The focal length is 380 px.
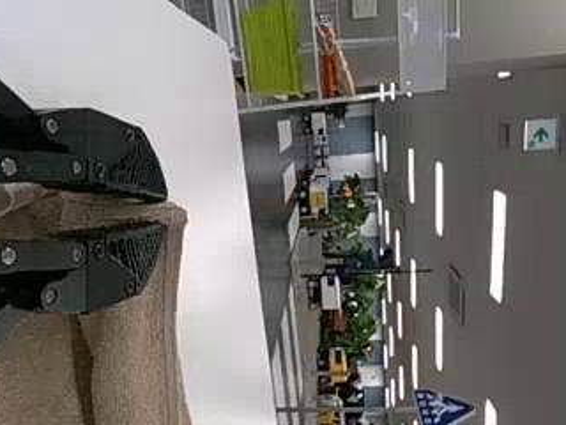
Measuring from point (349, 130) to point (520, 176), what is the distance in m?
7.725

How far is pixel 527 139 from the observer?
2.858 m

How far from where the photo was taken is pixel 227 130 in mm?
597

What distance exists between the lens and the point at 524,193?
139.29 inches

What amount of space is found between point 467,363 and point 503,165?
319.0 centimetres

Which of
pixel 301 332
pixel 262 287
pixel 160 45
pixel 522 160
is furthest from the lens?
pixel 301 332

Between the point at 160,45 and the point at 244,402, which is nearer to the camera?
the point at 160,45

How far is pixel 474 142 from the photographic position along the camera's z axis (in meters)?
4.737

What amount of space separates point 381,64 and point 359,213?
778.2 cm

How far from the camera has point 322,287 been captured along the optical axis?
8.606 metres

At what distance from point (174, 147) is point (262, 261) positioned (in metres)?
4.382

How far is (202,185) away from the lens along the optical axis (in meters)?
0.490

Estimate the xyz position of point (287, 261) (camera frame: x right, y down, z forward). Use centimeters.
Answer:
(8.3, 84.1, 664.7)

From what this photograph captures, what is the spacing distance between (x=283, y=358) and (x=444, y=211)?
3.537m

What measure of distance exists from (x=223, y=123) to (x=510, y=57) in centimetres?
195.4

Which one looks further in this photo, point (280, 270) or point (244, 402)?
point (280, 270)

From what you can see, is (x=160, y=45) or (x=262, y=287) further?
(x=262, y=287)

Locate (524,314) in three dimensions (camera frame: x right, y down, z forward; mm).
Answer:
(2388, 1007, 3683)

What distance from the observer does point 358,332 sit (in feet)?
34.167

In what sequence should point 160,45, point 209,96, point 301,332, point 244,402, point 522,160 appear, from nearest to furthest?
point 160,45
point 209,96
point 244,402
point 522,160
point 301,332

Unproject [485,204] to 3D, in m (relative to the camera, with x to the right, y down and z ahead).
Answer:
(2.446, -0.096, 4.524)

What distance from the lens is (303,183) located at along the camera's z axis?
10.114m

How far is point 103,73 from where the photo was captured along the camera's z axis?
0.298 meters
